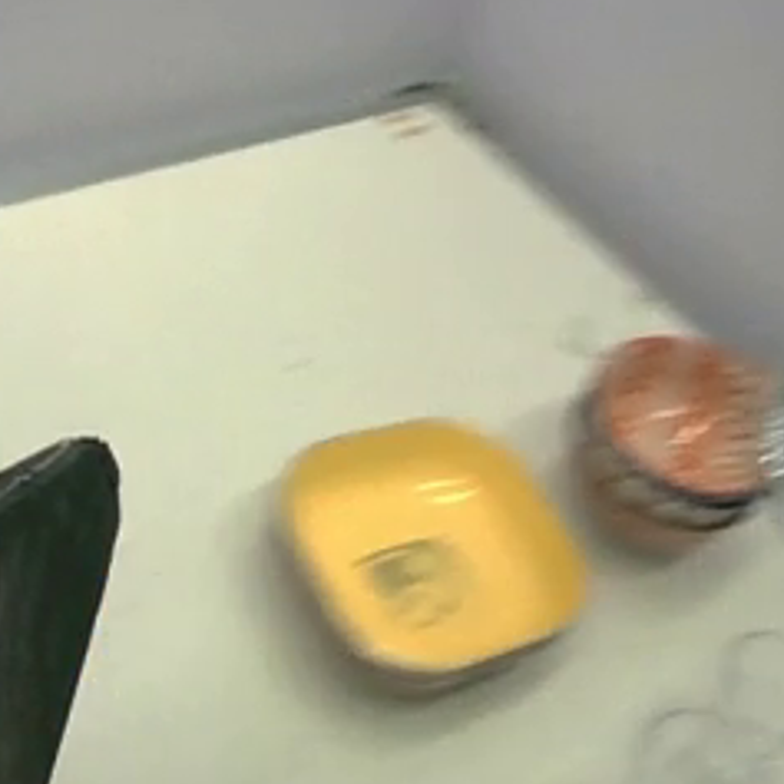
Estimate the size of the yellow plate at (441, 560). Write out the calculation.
Physical size ~ 13.4 cm
Edges: (377, 432), (491, 660)
Apparent size = sqrt((491 - 377)**2 + (660 - 432)**2) = 255 px
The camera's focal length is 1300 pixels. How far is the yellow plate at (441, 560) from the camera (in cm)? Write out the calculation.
Depth = focal length * physical size / apparent size = 1300 * 13.4 / 255 = 68.3 cm
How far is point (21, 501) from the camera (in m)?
0.13
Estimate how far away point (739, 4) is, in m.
0.90
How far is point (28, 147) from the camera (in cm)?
79.5
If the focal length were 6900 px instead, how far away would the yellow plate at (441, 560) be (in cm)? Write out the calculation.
Depth = focal length * physical size / apparent size = 6900 * 13.4 / 255 = 362.6 cm
